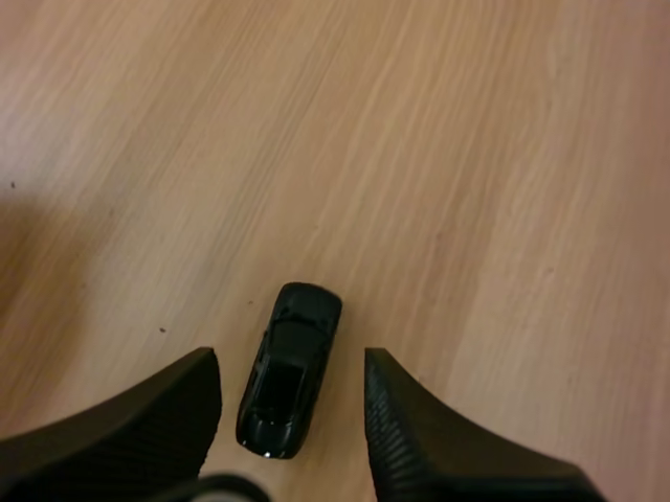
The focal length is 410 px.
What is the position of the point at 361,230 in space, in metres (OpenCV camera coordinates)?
(0.011, -0.011, 0.190)

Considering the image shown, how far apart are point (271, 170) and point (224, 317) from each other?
0.240 ft

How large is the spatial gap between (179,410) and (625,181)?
0.220m

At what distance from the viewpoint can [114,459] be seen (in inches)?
2.96

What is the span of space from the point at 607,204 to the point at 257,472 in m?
0.201

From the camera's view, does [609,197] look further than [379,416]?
Yes

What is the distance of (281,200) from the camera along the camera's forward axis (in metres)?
0.194

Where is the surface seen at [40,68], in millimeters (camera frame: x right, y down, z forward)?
(-156, -98, 211)

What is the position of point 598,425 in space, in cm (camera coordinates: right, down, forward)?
(11.0, 7.2, 16.9)

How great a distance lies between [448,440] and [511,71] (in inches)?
8.13

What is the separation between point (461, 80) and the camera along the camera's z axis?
21.2 cm

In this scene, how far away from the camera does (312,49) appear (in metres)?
0.216

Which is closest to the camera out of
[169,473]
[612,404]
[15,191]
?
[169,473]

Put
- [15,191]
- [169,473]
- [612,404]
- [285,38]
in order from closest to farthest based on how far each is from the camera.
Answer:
[169,473] < [612,404] < [15,191] < [285,38]

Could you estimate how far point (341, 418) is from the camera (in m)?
0.169

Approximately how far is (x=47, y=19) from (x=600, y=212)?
0.305m

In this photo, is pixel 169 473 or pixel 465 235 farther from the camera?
pixel 465 235

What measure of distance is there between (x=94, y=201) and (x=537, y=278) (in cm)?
21.1

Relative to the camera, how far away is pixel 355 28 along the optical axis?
220 mm

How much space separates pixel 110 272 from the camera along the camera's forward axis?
0.183 metres

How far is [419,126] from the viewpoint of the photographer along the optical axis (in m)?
0.205

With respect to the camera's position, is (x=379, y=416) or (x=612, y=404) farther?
(x=612, y=404)

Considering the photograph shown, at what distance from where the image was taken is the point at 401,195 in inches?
7.68
